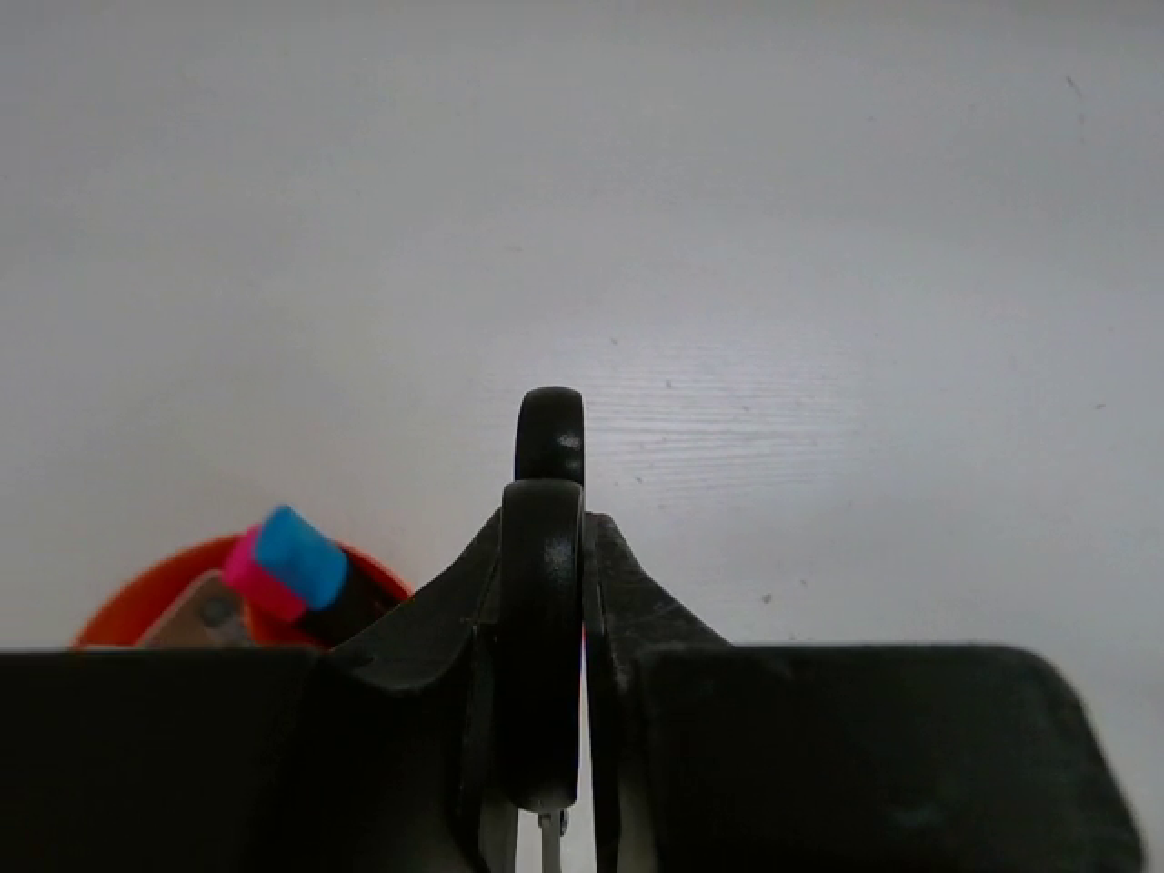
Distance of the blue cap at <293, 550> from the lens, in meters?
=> Around 0.254 m.
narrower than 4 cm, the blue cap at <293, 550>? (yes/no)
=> Yes.
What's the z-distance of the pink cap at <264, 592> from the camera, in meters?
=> Around 0.254 m.
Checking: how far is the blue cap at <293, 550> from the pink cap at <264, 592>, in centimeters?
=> Around 1.8 cm.
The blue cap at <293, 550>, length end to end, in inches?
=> Around 1.4 in.
